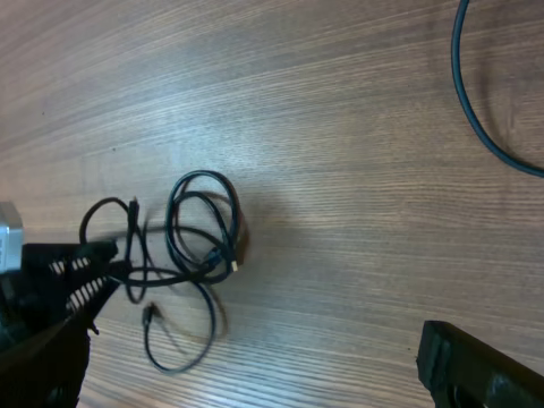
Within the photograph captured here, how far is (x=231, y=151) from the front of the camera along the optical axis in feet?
1.24

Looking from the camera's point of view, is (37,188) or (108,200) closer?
(108,200)

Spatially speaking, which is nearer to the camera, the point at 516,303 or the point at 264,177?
the point at 516,303

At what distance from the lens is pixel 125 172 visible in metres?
0.45

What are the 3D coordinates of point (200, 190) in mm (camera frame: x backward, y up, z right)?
(-401, 14, -79)

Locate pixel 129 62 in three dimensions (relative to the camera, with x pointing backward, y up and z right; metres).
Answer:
(-0.433, 0.169, -0.171)

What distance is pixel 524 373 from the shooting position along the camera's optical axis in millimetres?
68

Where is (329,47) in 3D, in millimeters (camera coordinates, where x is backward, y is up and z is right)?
(-326, 139, 50)

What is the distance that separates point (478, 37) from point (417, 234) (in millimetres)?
155

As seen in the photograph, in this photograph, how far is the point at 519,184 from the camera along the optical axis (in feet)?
0.90

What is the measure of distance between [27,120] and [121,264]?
35.7 cm

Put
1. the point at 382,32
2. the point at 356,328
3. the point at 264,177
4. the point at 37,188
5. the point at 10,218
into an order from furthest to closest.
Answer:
the point at 37,188, the point at 264,177, the point at 356,328, the point at 382,32, the point at 10,218

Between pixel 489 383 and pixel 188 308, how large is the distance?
0.39 metres

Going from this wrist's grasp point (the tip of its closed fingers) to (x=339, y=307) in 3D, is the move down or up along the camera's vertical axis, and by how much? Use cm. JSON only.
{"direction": "down", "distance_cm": 6.1}

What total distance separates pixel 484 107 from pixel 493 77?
2.2 centimetres

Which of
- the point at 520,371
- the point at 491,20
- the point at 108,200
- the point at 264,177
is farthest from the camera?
the point at 108,200

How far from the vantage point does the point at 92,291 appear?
1.041 ft

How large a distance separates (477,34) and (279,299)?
0.923ft

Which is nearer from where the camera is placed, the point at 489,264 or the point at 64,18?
the point at 489,264

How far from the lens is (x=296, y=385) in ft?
1.21

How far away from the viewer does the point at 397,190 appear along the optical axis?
1.020 ft

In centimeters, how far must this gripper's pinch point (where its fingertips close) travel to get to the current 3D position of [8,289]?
24.8

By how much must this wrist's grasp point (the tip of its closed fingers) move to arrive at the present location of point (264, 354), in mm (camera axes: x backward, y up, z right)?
(-287, -122, -4)

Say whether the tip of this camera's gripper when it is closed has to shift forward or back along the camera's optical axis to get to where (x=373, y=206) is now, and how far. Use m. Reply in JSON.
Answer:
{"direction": "forward", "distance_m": 0.226}

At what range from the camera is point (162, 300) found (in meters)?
0.44

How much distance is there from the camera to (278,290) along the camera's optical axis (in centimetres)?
36.9

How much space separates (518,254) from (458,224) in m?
0.04
